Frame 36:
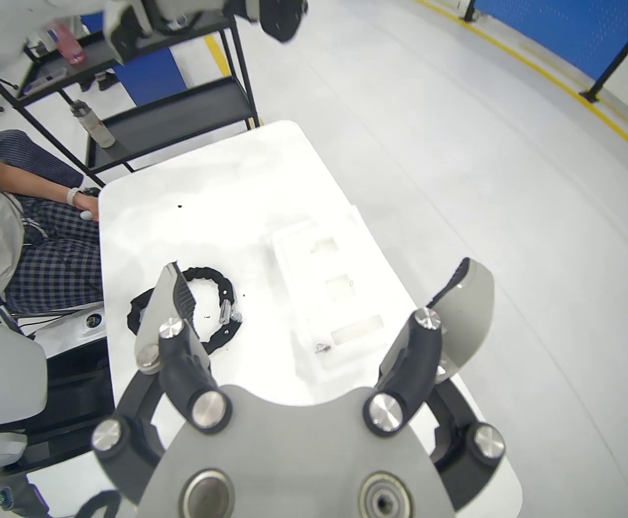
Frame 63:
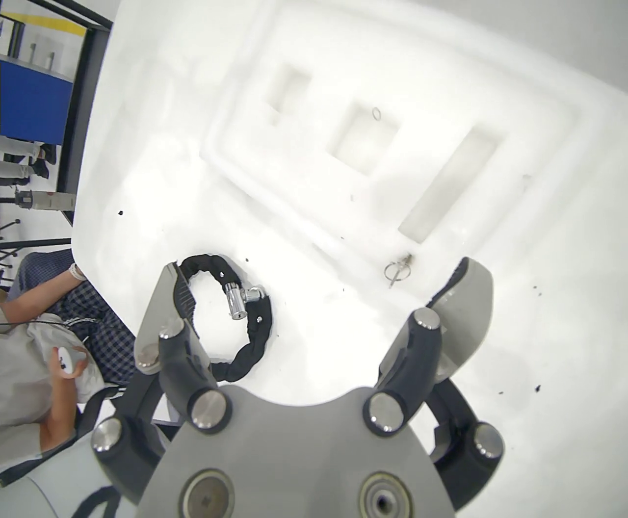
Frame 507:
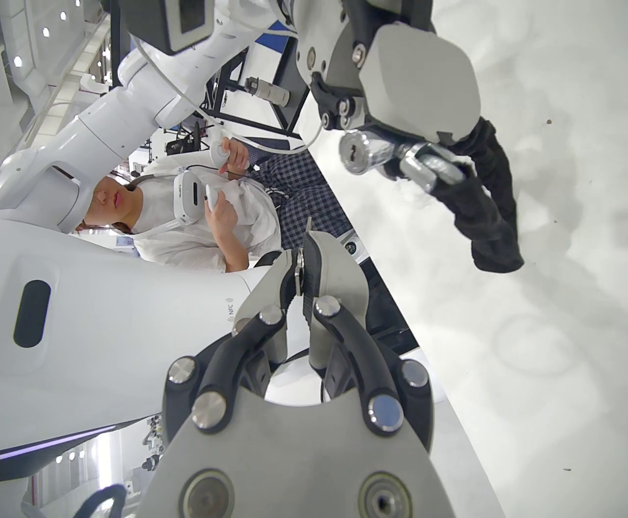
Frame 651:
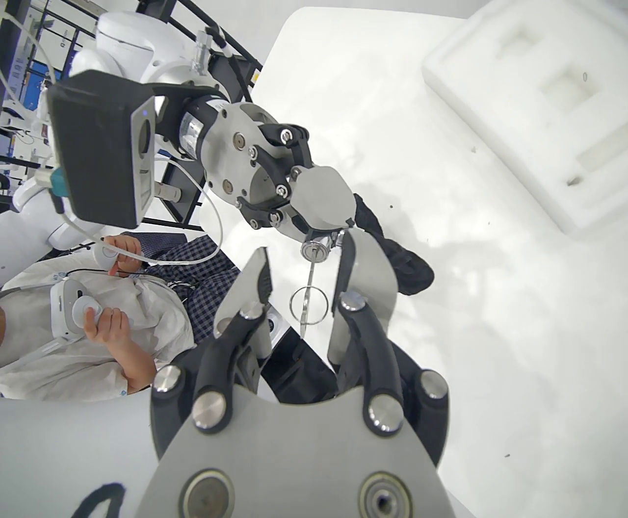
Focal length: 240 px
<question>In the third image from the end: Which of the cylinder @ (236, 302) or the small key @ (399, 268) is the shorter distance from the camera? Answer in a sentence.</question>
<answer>Comparing the cylinder @ (236, 302) and the small key @ (399, 268), the smaller distance from the camera belongs to the small key.</answer>
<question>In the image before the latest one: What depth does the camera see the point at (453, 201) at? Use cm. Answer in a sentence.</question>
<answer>The point at (453, 201) has a depth from the camera of 9.8 cm.</answer>
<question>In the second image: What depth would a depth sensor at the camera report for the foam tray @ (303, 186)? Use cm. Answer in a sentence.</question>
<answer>The range from the camera to the foam tray @ (303, 186) is 26.7 cm.</answer>
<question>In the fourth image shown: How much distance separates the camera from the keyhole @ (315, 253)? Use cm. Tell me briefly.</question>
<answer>The keyhole @ (315, 253) is at a depth of 15.3 cm.</answer>
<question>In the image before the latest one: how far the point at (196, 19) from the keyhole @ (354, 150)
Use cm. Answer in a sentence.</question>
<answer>Going straight from the point at (196, 19) to the keyhole @ (354, 150) covers 9.8 cm.</answer>
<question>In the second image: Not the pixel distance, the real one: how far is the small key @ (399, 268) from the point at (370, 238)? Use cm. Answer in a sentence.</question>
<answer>Taking depth into account, the small key @ (399, 268) and the point at (370, 238) are 5.6 cm apart.</answer>
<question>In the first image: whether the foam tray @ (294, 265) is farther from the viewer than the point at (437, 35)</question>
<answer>No</answer>
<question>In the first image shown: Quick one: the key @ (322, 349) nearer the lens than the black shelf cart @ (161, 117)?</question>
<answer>Yes</answer>
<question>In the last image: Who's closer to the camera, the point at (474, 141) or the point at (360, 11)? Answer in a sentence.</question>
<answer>Of the point at (474, 141) and the point at (360, 11), nearest the camera position is the point at (474, 141).</answer>
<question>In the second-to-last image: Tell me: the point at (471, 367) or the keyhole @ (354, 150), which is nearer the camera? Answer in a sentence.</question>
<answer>The point at (471, 367) and the keyhole @ (354, 150) differ in depth, and the closer of them is the keyhole @ (354, 150).</answer>
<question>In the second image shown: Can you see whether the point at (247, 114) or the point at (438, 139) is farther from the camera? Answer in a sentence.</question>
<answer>For the point at (247, 114) versus the point at (438, 139), the deeper object is the point at (247, 114).</answer>
